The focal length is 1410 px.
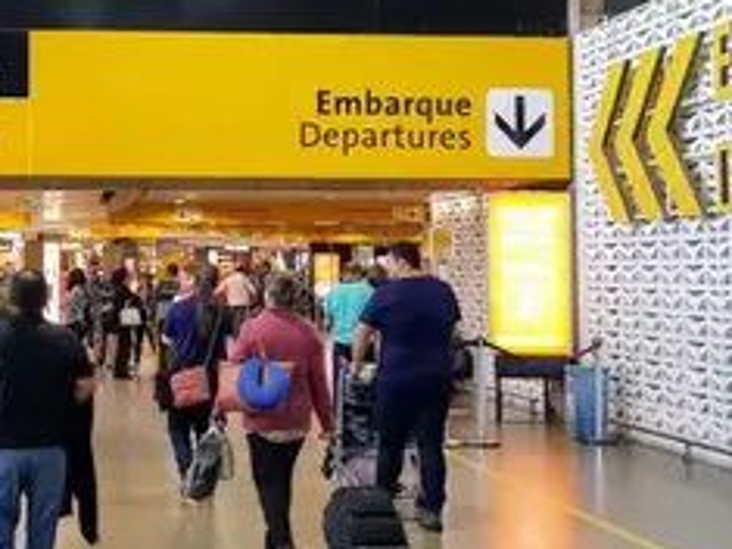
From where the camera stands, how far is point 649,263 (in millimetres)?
11982

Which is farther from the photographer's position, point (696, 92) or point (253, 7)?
point (253, 7)

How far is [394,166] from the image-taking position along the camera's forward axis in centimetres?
1366

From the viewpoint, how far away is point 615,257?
1281cm

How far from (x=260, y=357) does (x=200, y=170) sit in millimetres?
6956

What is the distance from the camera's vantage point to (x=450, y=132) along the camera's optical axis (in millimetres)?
13853

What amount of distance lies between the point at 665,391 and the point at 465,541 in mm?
4545

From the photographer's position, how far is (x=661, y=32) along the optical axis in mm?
11702

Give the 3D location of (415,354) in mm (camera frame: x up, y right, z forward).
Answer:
(-414, 253, 7498)

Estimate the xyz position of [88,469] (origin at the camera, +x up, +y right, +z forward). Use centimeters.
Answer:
(-87, -124, 625)

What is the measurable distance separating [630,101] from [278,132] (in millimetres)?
3376

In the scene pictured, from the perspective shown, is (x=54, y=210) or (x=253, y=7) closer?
(x=253, y=7)

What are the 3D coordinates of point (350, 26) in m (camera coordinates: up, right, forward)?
(2.43, -0.16, 13.81)

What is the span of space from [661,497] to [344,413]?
2.17 m

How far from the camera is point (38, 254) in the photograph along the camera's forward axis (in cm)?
2887

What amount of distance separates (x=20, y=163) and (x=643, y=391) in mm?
6026

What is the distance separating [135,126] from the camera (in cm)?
1334

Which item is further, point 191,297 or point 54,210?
point 54,210

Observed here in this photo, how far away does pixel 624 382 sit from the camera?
12614 millimetres

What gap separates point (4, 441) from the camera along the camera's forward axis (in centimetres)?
561

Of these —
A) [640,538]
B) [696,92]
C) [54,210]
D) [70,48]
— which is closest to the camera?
[640,538]

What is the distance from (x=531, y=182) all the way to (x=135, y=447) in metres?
4.94

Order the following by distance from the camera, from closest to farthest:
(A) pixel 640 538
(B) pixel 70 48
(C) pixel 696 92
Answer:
(A) pixel 640 538 → (C) pixel 696 92 → (B) pixel 70 48
